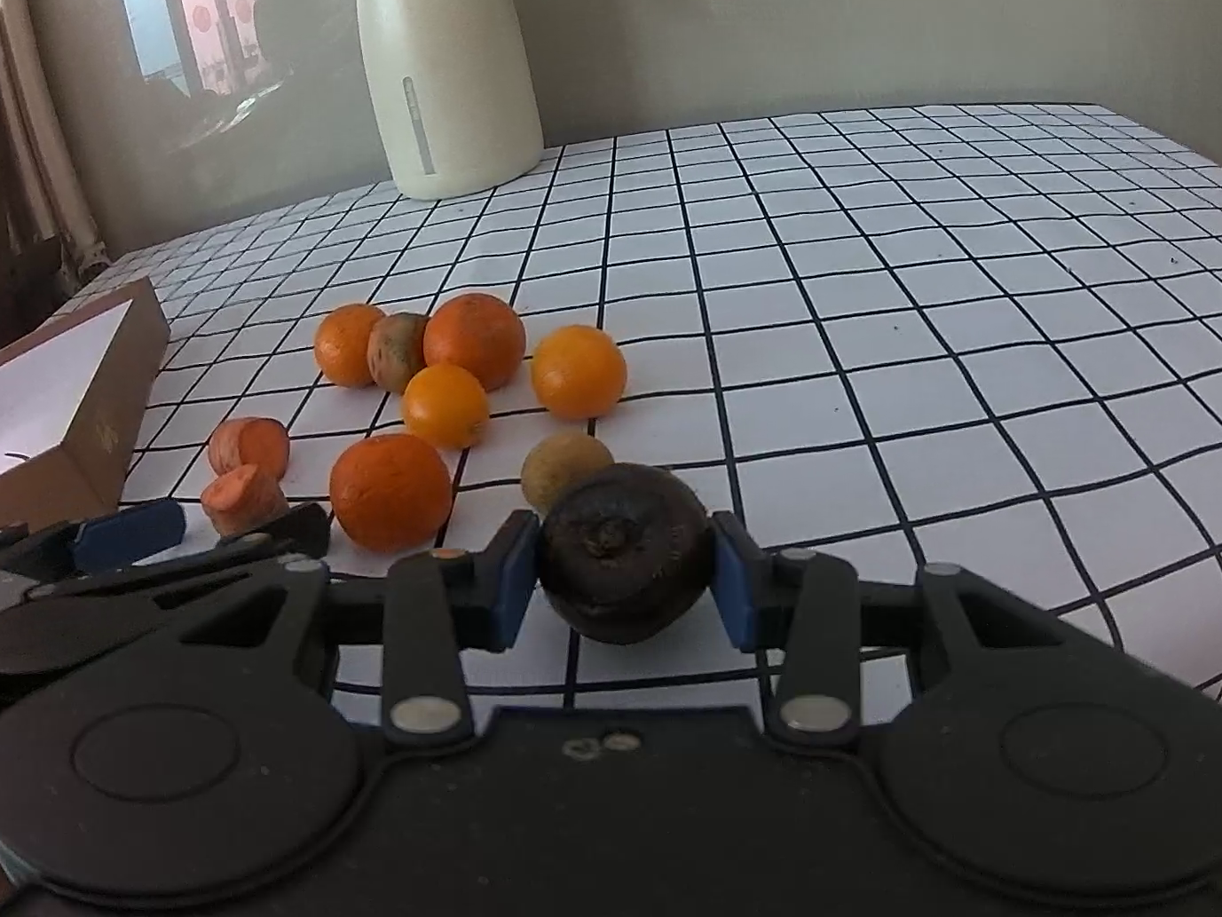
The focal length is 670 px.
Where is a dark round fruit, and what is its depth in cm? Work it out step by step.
Pixel: (626, 541)
Opposite edges: (555, 608), (695, 496)
Apparent size = √((695 − 555)² + (608 − 496)²) = 179 px
Real size ≈ 3.6 cm
Depth = focal length × real size ÷ apparent size = 670 × 3.6 ÷ 179 = 13.5 cm
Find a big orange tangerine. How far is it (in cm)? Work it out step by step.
Pixel: (577, 365)
Opposite edges: (531, 372), (626, 372)
Apparent size = 626 − 531 = 95 px
Real size ≈ 3.4 cm
Depth = focal length × real size ÷ apparent size = 670 × 3.4 ÷ 95 = 24.0 cm
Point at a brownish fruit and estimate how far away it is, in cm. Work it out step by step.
Pixel: (562, 454)
Opposite edges: (521, 492), (595, 439)
Apparent size = √((595 − 521)² + (492 − 439)²) = 91 px
Real size ≈ 2.7 cm
Depth = focal length × real size ÷ apparent size = 670 × 2.7 ÷ 91 = 19.9 cm
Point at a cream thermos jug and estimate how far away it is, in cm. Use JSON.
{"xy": [444, 52], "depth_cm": 44.3}
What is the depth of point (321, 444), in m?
0.26
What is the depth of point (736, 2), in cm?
53.4
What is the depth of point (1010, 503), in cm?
17.3
